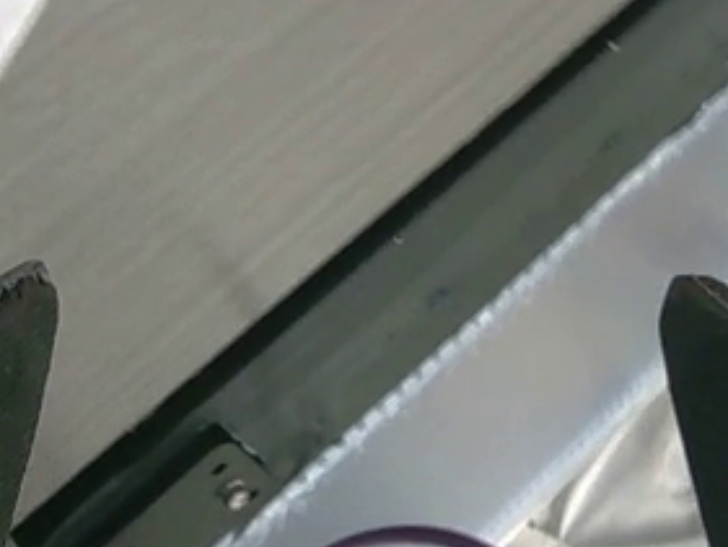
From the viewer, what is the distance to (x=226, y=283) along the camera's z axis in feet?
0.973

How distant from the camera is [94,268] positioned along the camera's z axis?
0.819 ft

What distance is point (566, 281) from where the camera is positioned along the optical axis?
502mm

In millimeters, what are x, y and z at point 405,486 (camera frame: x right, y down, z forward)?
(22, 110, 550)

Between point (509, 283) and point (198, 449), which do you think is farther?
point (509, 283)

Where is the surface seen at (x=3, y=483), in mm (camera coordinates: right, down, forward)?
(-45, 26, 131)

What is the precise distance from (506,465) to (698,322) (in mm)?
559

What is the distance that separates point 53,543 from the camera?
13.01 inches

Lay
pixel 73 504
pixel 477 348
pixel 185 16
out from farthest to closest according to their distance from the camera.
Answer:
pixel 477 348 → pixel 73 504 → pixel 185 16

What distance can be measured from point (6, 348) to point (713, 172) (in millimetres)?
488

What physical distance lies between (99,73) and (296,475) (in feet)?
0.835

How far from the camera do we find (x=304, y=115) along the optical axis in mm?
265

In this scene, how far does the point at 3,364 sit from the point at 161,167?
0.117m

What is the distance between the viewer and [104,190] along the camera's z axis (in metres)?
0.232

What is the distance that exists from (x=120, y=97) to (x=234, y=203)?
0.201ft

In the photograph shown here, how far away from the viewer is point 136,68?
8.32 inches

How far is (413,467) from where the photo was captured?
536 millimetres

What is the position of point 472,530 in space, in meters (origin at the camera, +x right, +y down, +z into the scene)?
(0.077, 0.178, 0.735)

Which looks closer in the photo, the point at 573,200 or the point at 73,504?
the point at 73,504

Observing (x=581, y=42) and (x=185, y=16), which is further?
(x=581, y=42)

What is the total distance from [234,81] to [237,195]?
0.041m

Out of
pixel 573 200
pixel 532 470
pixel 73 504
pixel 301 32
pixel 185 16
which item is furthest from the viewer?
pixel 532 470

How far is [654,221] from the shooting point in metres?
0.535
